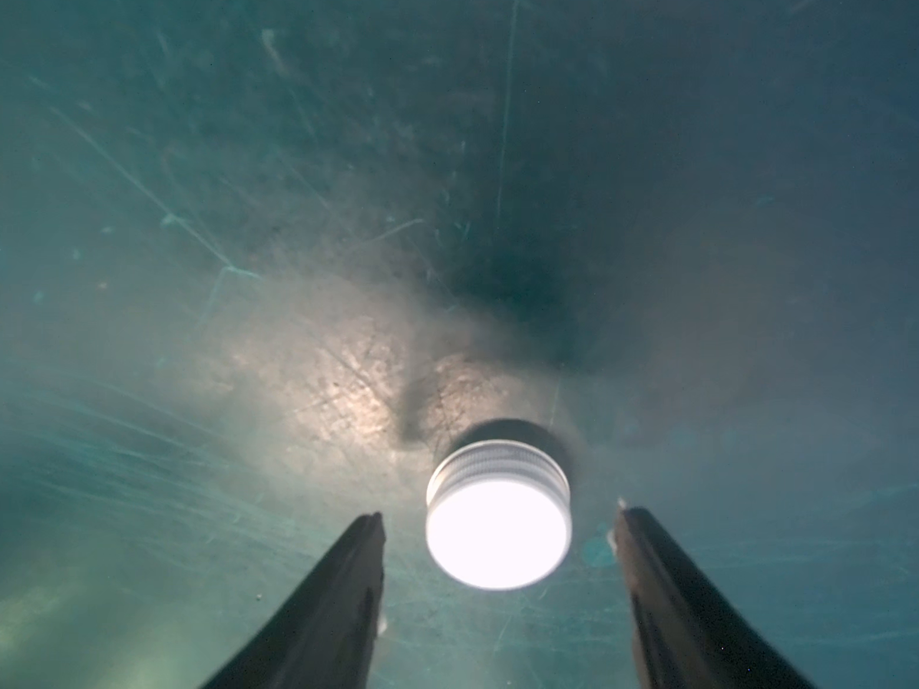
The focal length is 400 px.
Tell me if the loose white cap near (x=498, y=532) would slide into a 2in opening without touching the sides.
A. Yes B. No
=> A. Yes
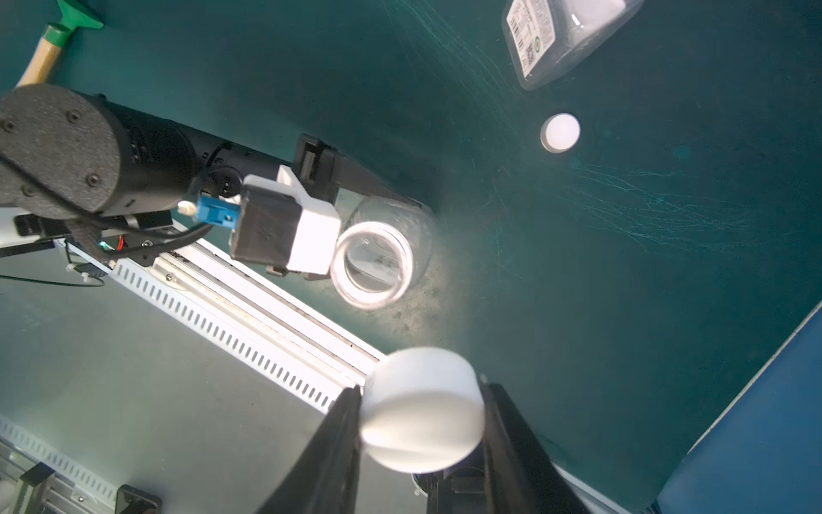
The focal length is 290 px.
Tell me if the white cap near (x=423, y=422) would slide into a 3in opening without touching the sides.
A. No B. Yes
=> B. Yes
